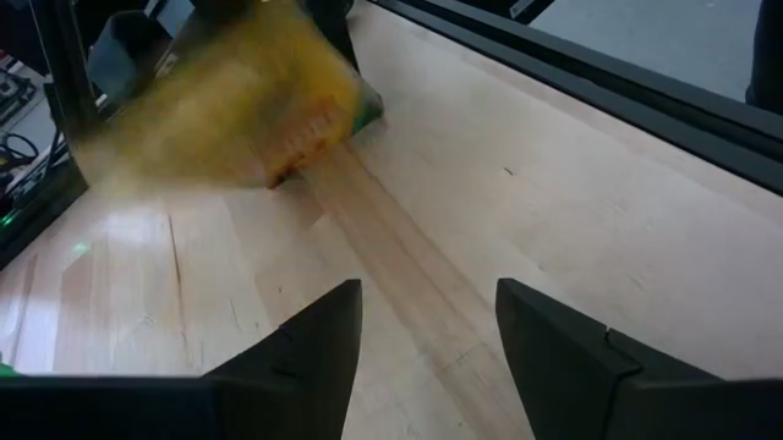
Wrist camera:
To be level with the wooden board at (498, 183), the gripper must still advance 4 centimeters.
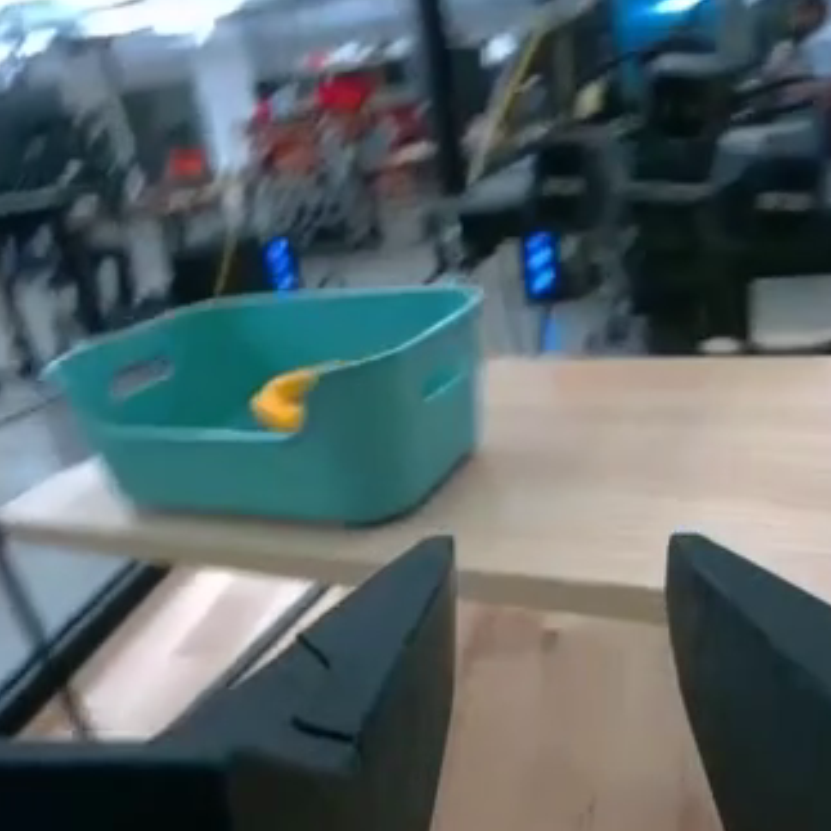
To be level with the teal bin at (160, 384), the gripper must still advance 25 centimeters.
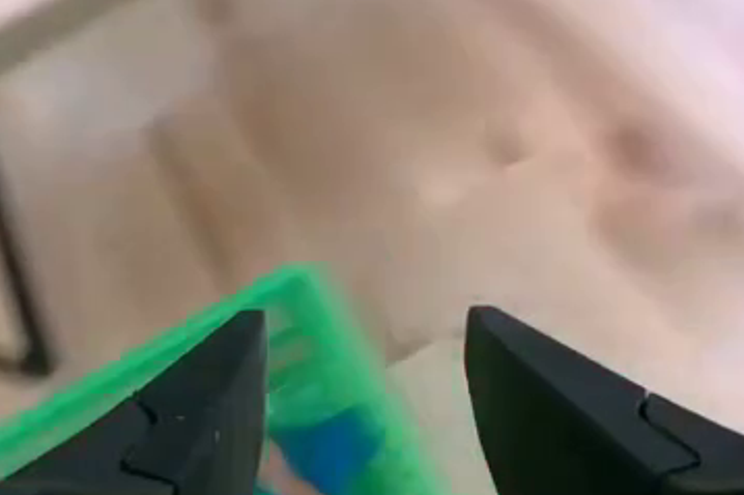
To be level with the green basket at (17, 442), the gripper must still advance 7 centimeters.
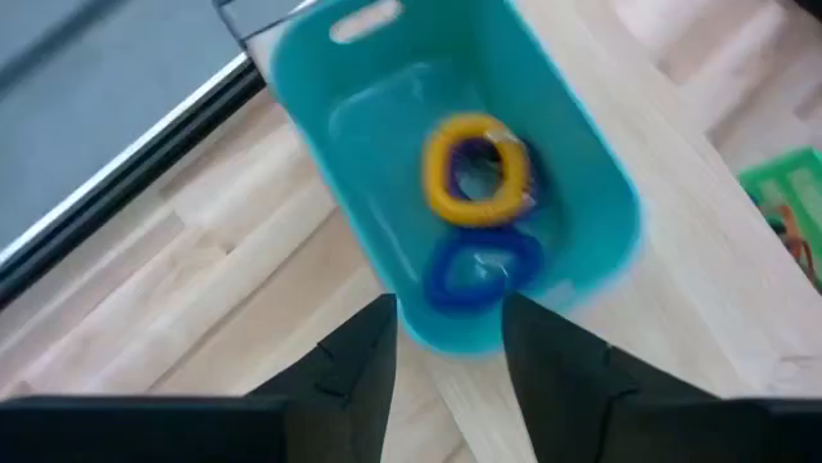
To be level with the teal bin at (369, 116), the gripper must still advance 16 centimeters.
